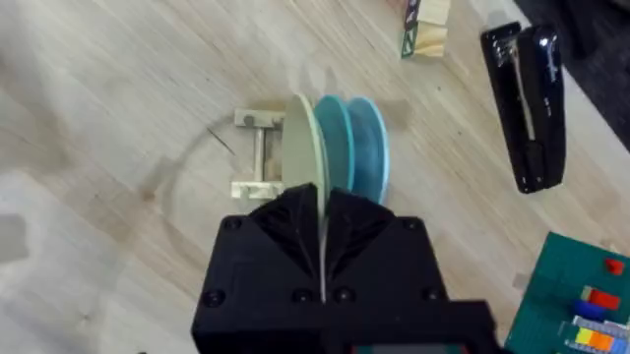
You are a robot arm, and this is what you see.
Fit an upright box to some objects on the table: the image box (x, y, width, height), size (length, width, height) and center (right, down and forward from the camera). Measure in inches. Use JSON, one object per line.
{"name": "black stapler", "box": [481, 23, 85, 171], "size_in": [7.0, 1.4, 2.4], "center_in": [8.6, -2.6, 14.2]}

